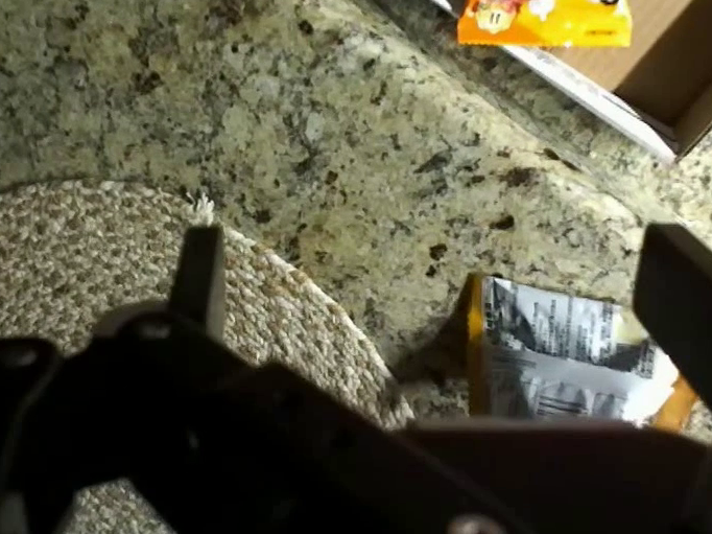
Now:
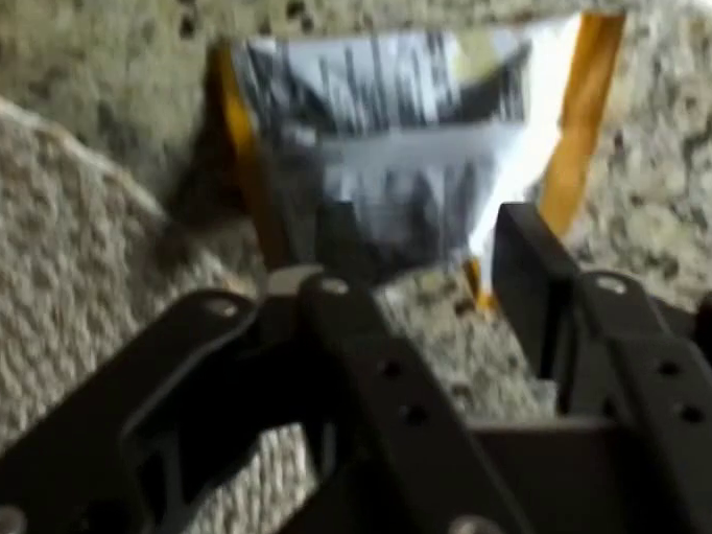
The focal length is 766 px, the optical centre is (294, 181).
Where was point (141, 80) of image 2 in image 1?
[396, 293]
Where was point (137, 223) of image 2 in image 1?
[370, 373]
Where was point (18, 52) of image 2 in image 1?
[332, 261]
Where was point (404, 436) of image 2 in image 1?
on the gripper
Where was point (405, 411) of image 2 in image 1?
on the gripper
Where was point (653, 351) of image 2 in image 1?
on the gripper
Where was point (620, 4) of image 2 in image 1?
hidden
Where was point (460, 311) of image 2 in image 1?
hidden
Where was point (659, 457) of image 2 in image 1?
on the gripper
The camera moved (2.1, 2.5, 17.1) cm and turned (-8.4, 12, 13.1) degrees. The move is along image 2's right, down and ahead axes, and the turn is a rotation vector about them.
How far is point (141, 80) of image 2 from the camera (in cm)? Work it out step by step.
Match in image 1: (396, 293)
Lens distortion: small
Corrected for the turn = (396, 293) rotated by (8.4, -12, -13.1) degrees = (245, 173)
Shift in x = 245 − 141 = 104 px
Pixels from centre = 245 − 294 = -49 px
Depth = (focal length × move right − pixels from centre × move ahead) ÷ shift = (766 × 2.1 − (-49) × 17.1) ÷ 104 = (1608.6 − (-837.9)) ÷ 104 = 2446.5 ÷ 104 = 23.5 cm
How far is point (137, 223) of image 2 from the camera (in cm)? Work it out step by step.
Match in image 1: (370, 373)
Lens distortion: small
Corrected for the turn = (370, 373) rotated by (8.4, -12, -13.1) degrees = (238, 254)
Shift in x = 238 − 137 = 101 px
Pixels from centre = 238 − 294 = -56 px
Depth = (focal length × move right − pixels from centre × move ahead) ÷ shift = (766 × 2.1 − (-56) × 17.1) ÷ 101 = (1608.6 − (-957.6)) ÷ 101 = 2566.2 ÷ 101 = 25.4 cm
